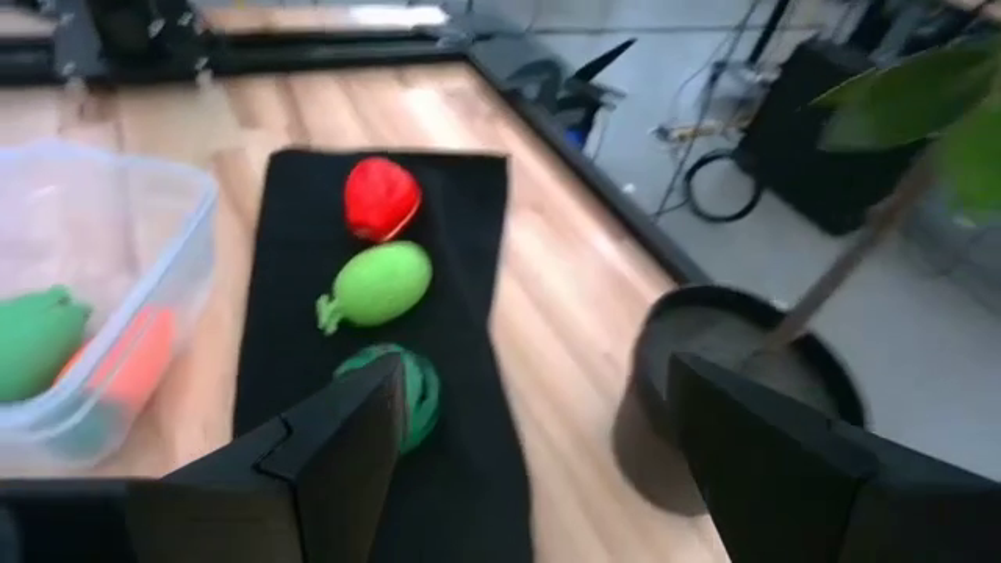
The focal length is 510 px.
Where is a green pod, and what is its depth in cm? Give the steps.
Pixel: (383, 279)
Edge pixels: (316, 306), (430, 267)
Size in pixels = √((430 − 316)² + (306 − 267)²) = 120 px
Real size ≈ 7.9 cm
Depth = focal length × real size / size in pixels = 510 × 7.9 / 120 = 33.6 cm
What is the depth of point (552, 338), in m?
0.38
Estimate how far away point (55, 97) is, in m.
0.46
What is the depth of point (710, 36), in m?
3.54
